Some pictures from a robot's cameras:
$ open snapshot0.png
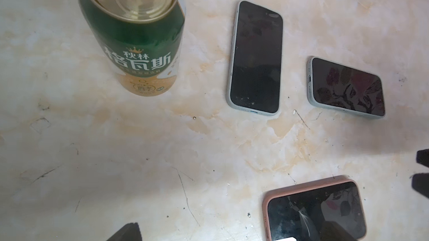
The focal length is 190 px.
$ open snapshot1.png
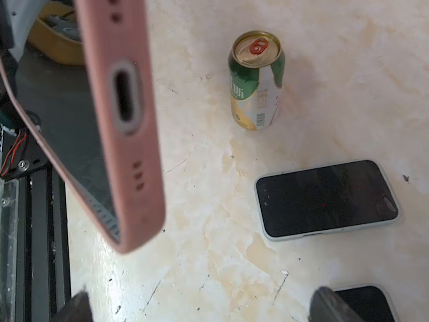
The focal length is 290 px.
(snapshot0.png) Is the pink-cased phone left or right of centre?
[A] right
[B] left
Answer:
[A] right
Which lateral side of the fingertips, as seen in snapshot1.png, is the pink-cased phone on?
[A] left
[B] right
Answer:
[A] left
